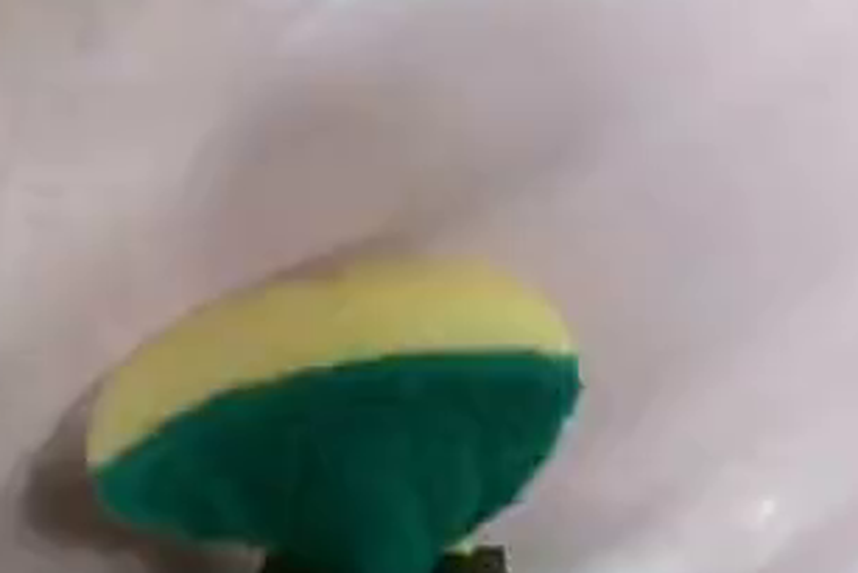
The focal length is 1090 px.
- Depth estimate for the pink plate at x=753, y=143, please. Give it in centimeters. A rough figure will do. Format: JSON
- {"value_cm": 17}
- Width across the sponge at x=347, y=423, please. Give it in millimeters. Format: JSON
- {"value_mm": 53}
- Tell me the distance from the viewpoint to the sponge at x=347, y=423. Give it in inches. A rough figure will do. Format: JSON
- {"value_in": 6}
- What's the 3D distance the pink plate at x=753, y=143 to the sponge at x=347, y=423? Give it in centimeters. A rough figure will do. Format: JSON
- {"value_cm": 8}
